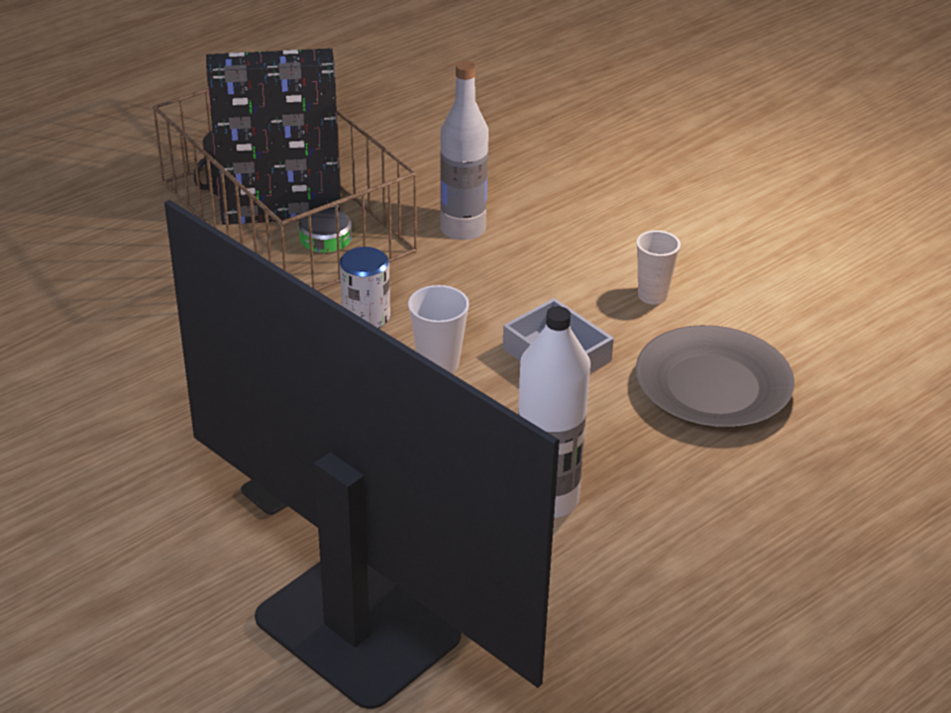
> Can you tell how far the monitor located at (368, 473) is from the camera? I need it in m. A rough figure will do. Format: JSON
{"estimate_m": 1.8}
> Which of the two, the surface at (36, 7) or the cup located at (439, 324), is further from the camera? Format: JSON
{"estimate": "surface at (36, 7)"}
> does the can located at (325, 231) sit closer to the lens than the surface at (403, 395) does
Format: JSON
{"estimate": false}
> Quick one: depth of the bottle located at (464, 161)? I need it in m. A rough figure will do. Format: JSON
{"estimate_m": 2.5}
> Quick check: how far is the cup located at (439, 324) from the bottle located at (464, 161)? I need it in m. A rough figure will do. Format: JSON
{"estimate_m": 0.4}
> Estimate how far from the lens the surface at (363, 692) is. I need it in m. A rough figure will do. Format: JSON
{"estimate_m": 1.9}
